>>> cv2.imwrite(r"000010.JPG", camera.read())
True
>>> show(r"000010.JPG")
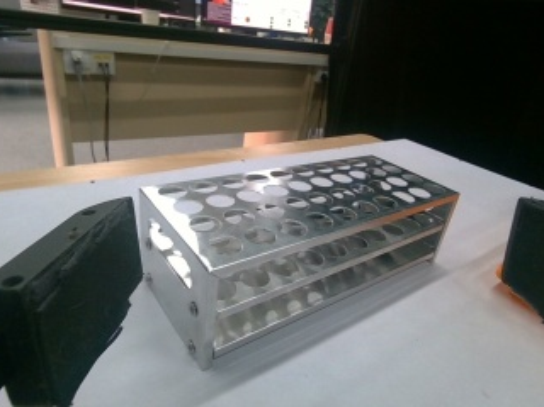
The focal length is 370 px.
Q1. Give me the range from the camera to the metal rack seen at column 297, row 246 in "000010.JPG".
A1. 21.9 centimetres.

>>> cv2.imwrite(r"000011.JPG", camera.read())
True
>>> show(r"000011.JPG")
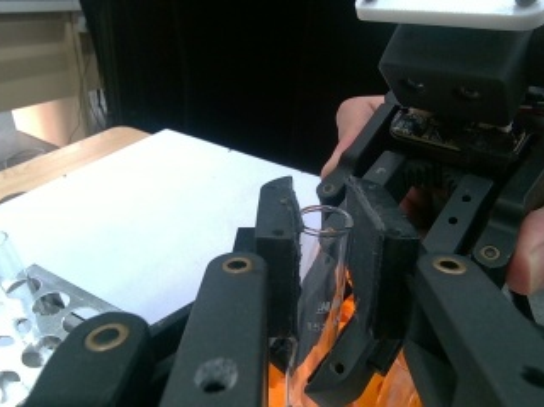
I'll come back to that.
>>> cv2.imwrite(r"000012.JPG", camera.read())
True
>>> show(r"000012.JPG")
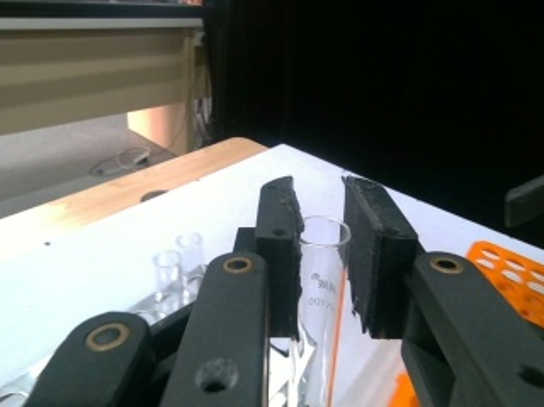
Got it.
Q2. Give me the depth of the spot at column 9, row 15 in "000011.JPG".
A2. 137.5 centimetres.

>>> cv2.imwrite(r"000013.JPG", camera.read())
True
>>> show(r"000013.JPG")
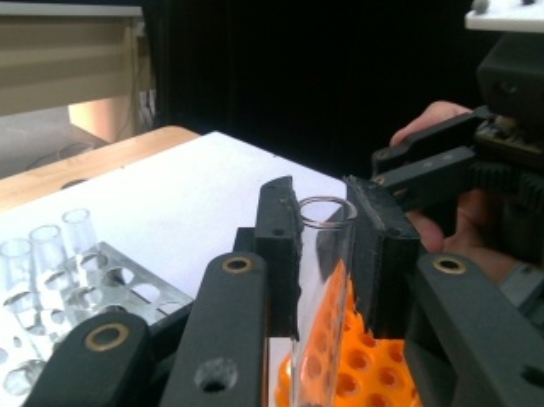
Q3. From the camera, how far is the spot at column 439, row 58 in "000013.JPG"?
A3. 96.1 centimetres.

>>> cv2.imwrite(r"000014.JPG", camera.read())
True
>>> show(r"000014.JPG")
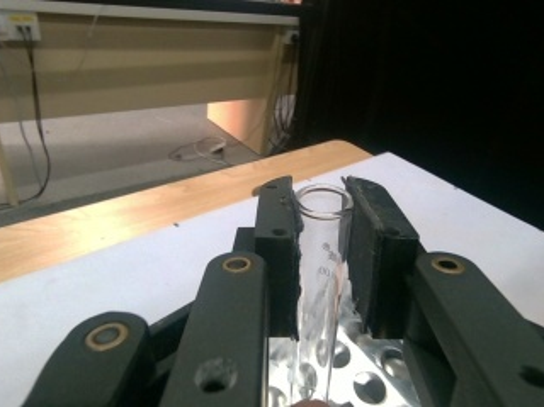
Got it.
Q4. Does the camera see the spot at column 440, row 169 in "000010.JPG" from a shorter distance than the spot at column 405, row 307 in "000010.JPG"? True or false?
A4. False.

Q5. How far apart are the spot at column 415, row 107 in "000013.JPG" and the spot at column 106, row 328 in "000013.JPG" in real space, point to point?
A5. 110.7 centimetres.

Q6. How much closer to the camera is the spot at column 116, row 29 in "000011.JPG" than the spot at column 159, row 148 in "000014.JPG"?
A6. 67.8 centimetres.

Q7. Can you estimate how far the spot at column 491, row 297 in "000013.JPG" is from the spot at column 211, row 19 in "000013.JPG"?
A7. 146.9 centimetres.

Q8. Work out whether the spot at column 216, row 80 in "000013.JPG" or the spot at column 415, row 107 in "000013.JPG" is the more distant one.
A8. The spot at column 216, row 80 in "000013.JPG".

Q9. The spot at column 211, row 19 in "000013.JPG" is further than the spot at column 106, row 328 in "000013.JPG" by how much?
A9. 127.6 centimetres.

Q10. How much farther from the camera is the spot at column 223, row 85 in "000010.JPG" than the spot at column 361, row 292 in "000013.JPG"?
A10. 164.9 centimetres.

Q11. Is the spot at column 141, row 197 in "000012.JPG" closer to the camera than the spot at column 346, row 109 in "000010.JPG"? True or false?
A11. True.

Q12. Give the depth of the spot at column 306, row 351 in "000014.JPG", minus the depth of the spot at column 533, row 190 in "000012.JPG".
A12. -13.9 centimetres.

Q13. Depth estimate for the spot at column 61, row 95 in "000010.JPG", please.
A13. 139.9 centimetres.

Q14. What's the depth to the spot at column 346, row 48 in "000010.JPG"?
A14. 154.0 centimetres.

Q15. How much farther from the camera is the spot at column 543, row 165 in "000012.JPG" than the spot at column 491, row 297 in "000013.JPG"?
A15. 85.5 centimetres.

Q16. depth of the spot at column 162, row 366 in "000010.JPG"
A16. 21.4 centimetres.

